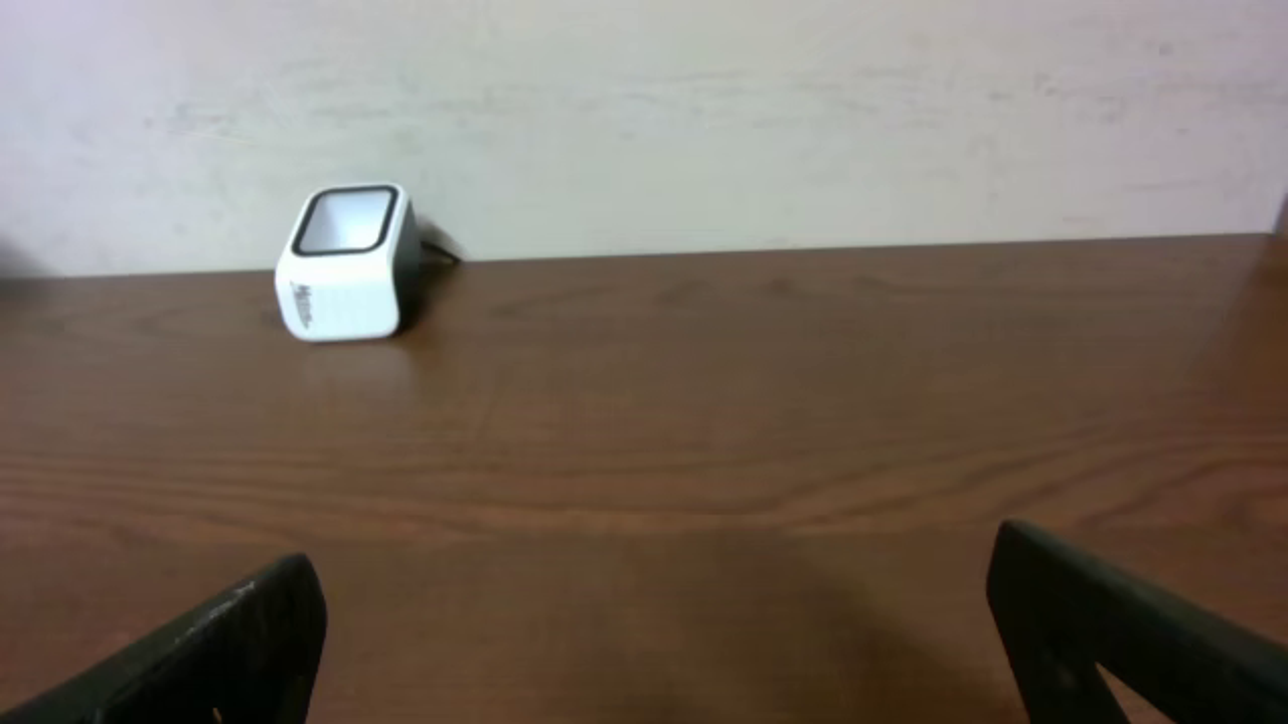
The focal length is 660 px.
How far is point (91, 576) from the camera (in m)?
0.312
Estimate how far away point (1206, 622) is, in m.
0.064
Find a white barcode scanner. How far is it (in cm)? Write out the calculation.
Position in the image: (347, 280)
Edge pixels: (278, 262), (419, 262)
Size in the image = 419 - 278 = 141 px
Real size ≈ 10.3 cm
Distance = focal length × real size / size in the image = 660 × 10.3 / 141 = 48.2 cm
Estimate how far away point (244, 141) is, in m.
0.566
